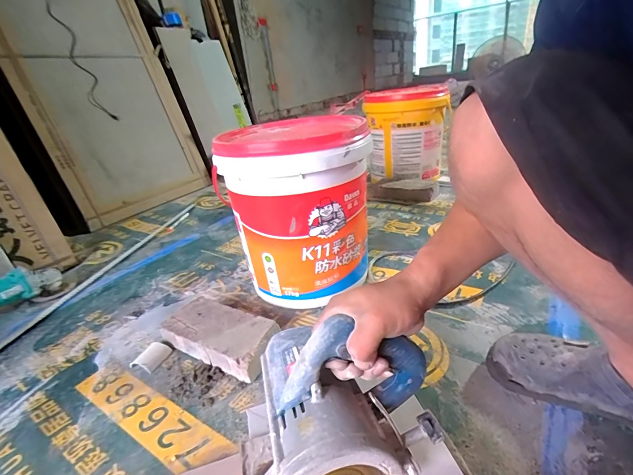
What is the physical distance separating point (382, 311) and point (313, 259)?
0.350m

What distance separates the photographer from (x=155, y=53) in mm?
1464

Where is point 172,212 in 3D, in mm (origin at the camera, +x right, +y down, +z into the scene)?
(-584, -103, 1356)

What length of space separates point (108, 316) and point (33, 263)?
1.229ft

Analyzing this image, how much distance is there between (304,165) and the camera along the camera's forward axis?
552mm

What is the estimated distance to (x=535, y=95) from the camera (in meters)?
0.236

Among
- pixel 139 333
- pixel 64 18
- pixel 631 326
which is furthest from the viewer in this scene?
pixel 64 18

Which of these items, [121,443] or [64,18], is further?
[64,18]

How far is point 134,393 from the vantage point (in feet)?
1.795

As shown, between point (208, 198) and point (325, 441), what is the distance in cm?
128.2

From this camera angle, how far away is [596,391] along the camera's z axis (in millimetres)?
406

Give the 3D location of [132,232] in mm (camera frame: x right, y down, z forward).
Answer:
(-649, -17, 1176)

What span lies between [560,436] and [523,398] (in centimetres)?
5.8

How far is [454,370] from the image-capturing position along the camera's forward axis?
51.7cm

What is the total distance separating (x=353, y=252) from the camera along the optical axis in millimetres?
687

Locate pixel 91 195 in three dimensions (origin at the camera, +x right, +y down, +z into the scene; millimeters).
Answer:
(-815, -153, 1210)

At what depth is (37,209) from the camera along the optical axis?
0.962 meters

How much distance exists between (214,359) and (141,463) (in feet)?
0.538

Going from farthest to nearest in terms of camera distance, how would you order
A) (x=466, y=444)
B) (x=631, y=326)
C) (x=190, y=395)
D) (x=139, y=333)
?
(x=139, y=333) > (x=190, y=395) > (x=466, y=444) > (x=631, y=326)

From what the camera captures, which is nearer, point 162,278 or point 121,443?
point 121,443

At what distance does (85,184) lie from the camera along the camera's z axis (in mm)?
1205

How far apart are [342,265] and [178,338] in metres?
0.338

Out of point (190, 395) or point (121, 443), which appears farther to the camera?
point (190, 395)
